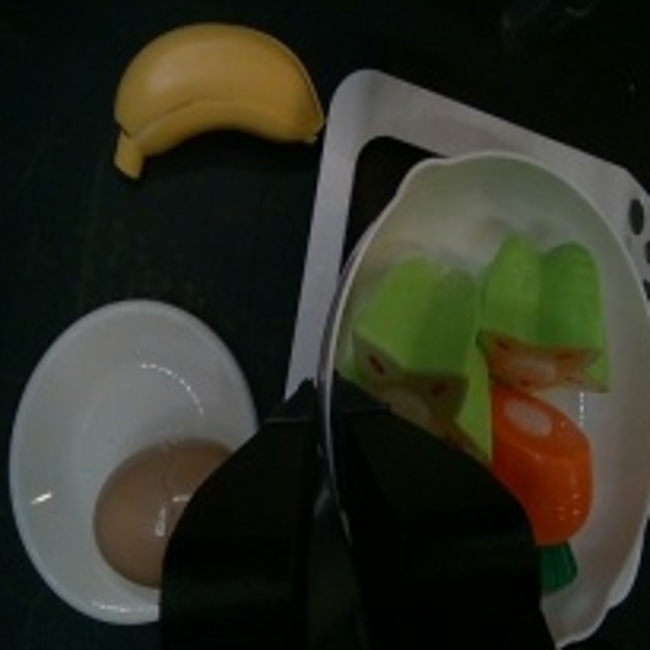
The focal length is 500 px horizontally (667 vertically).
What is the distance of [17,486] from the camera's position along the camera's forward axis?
0.20m

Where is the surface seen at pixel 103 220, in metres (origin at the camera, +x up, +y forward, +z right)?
(0.035, 0.220, -0.100)

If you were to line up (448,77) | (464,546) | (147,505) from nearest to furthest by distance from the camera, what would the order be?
(464,546) < (147,505) < (448,77)

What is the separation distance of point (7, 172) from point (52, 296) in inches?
1.78

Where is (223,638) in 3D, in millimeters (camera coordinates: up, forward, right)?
(-33, 69, -14)

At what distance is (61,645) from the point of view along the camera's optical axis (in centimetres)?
21.0

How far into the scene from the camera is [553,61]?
0.27 meters

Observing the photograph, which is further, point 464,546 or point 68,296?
point 68,296

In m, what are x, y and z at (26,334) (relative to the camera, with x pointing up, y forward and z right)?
(-0.003, 0.212, -0.130)

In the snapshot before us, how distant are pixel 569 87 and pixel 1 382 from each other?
0.990 feet

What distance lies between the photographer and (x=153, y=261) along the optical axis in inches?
8.81

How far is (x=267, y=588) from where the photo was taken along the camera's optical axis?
0.229 feet

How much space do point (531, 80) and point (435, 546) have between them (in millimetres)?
247

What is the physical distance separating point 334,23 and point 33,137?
146mm

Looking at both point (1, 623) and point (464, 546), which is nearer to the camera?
point (464, 546)

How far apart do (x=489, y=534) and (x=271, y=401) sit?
0.17 metres

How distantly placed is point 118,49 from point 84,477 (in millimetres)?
145

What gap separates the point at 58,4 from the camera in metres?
0.22

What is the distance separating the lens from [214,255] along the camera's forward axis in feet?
0.75

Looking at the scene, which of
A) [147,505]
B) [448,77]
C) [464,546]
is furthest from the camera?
[448,77]

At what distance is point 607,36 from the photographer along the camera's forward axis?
27.7 centimetres

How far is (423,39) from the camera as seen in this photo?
254 mm
